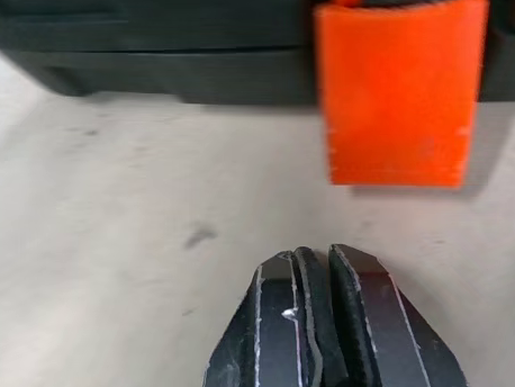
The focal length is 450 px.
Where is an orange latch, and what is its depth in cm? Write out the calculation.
Position in the image: (400, 65)
Opposite edges: (319, 75), (479, 75)
Size in the image = 479 - 319 = 160 px
Physical size ≈ 2.6 cm
Distance = focal length · physical size / size in the image = 450 · 2.6 / 160 = 7.3 cm
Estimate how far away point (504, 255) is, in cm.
9.0
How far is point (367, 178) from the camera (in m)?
0.09
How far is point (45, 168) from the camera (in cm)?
12.0
